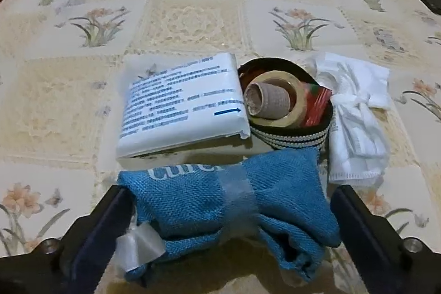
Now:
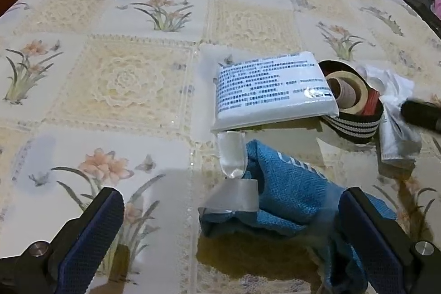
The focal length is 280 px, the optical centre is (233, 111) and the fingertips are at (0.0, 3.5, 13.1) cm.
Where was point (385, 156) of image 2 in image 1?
[334, 176]
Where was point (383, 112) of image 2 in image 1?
[333, 117]
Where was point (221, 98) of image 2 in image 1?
[123, 122]
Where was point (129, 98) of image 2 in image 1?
[48, 127]
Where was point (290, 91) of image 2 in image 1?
[190, 109]
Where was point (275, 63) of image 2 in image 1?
[182, 74]
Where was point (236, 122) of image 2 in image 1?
[137, 149]
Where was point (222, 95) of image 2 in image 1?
[124, 118]
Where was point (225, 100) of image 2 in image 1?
[125, 125]
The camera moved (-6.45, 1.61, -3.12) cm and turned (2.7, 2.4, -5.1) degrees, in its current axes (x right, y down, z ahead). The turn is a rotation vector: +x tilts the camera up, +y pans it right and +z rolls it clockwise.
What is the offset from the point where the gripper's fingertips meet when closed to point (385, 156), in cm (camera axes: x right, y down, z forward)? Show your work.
Same point in image 1: (334, 176)
Lens distortion: too large to triangulate
Estimated depth ≈ 18.1 cm
Right of the camera ≈ 11.2 cm
Down from the camera ≈ 3.3 cm
From the fingertips = (right, down, depth) − fingertips = (11.2, 3.3, 18.1) − (0.0, 3.5, 13.1) = (11.2, -0.2, 5.0) cm
Between the fingers? no
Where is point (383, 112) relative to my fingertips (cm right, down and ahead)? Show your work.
Same point in image 1: (333, 117)
Lens distortion: too large to triangulate
Estimated depth ≈ 19.7 cm
Right of the camera ≈ 11.8 cm
Down from the camera ≈ 0.0 cm
From the fingertips = (right, down, depth) − fingertips = (11.8, 0.0, 19.7) − (0.0, 3.5, 13.1) = (11.8, -3.5, 6.6) cm
Between the fingers? no
